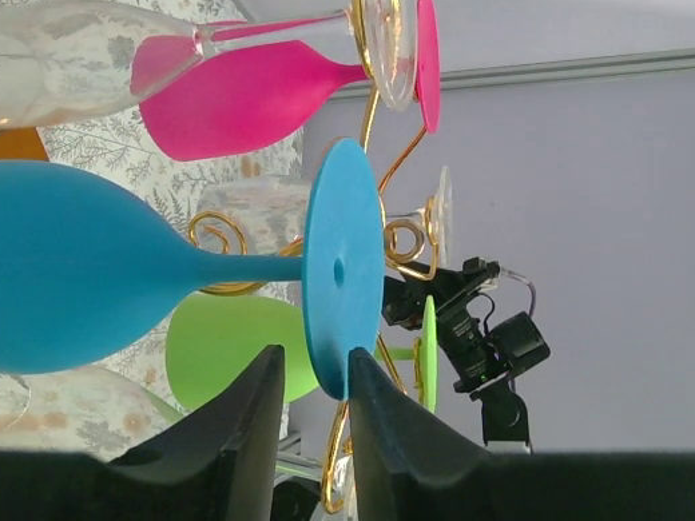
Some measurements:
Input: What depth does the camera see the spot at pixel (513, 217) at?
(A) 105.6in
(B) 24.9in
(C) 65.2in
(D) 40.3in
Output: D
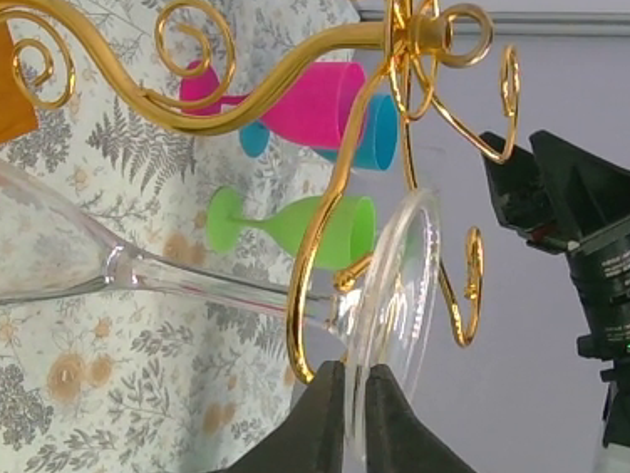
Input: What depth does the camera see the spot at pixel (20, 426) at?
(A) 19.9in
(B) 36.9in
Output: A
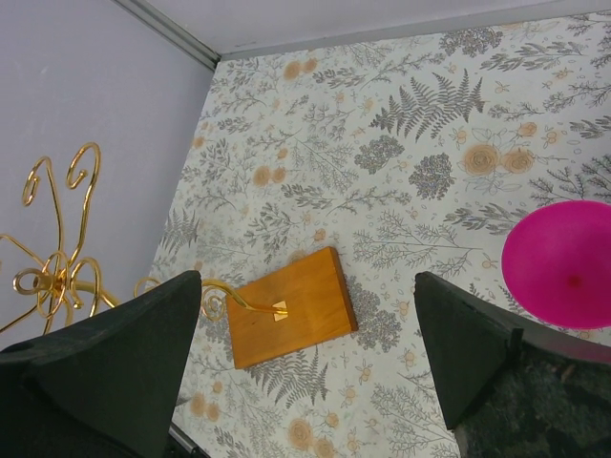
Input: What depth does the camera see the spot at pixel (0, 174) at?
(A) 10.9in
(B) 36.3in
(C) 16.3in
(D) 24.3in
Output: D
